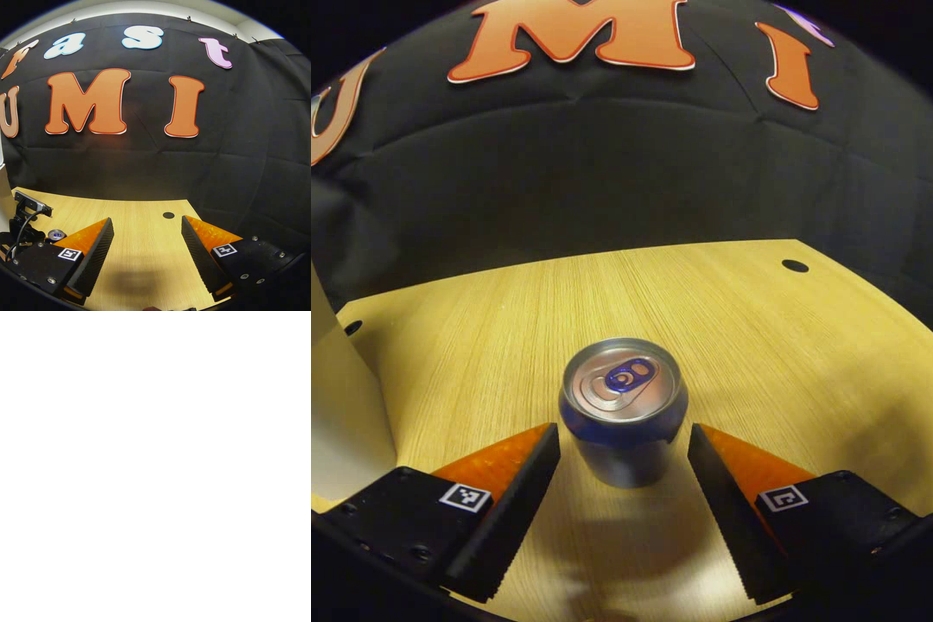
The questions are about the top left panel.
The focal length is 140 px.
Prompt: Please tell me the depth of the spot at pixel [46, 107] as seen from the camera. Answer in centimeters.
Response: Around 42.1 cm.

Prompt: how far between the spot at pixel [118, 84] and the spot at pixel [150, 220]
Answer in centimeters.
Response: I get 64.2 cm.

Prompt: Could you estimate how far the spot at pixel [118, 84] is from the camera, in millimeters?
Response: The spot at pixel [118, 84] sits about 460 mm away.

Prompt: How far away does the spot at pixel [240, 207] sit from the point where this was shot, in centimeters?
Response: That's 73.8 cm.

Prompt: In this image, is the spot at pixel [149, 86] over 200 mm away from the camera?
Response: yes

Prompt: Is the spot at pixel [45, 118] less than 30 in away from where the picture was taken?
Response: yes

